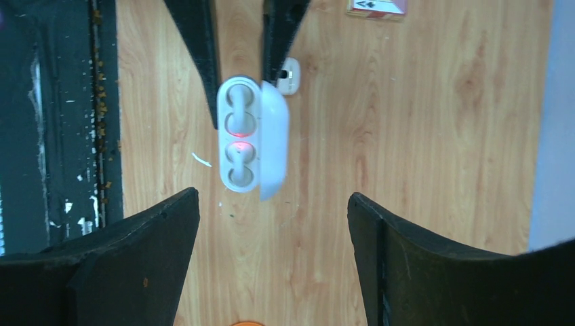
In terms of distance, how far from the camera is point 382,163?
0.478 metres

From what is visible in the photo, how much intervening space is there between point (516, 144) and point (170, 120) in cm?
59.0

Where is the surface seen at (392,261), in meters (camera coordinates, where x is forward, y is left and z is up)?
(0.085, -0.032, -0.029)

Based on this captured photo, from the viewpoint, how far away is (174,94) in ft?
1.358

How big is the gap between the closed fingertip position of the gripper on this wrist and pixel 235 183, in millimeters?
29

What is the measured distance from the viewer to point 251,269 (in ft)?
1.504

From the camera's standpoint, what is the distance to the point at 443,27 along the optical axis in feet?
1.552

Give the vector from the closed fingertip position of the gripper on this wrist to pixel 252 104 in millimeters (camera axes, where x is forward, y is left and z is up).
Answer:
(5, 11, 48)

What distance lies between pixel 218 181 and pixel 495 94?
492 mm

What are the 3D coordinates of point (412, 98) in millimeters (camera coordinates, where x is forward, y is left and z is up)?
(476, -210, 103)

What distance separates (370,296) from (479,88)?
52.1cm

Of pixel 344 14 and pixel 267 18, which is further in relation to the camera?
pixel 344 14

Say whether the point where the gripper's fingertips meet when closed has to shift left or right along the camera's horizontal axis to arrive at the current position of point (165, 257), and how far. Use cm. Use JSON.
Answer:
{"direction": "left", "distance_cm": 3.7}

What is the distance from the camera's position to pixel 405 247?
3.05 inches

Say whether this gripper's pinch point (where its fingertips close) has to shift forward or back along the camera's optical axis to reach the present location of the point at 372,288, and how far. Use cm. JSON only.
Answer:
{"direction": "back", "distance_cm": 4.3}

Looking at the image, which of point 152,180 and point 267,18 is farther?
point 152,180

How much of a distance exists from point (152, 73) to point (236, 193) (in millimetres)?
209

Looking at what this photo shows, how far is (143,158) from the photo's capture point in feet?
1.362

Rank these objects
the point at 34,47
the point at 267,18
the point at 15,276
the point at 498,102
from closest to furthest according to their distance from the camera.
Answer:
the point at 15,276, the point at 267,18, the point at 34,47, the point at 498,102

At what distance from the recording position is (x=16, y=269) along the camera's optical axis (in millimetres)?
48

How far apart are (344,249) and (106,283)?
45.1 centimetres

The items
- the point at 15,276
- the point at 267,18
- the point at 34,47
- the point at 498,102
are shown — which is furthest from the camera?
the point at 498,102

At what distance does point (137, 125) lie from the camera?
16.12 inches

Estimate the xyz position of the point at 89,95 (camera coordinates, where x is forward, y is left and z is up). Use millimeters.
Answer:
(396, 268, 90)

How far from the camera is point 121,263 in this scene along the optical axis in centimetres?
7.8

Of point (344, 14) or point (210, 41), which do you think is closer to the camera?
point (210, 41)

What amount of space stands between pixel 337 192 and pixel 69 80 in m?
0.416
